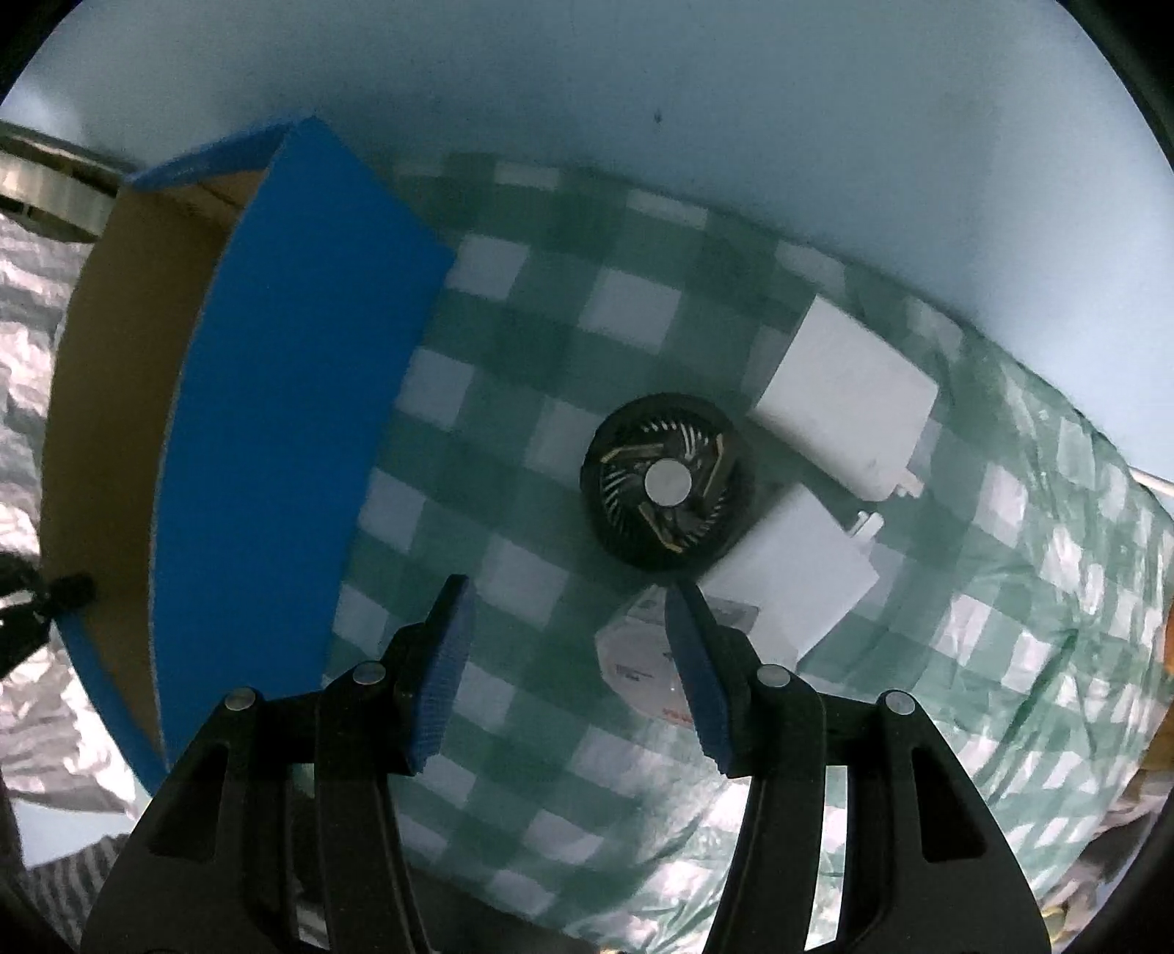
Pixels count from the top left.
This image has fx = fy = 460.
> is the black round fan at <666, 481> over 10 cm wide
No
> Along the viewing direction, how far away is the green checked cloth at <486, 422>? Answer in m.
0.184
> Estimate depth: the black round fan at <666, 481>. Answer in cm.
14.1
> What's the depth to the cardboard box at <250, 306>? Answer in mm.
100
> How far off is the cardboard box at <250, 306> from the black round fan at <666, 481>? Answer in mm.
138
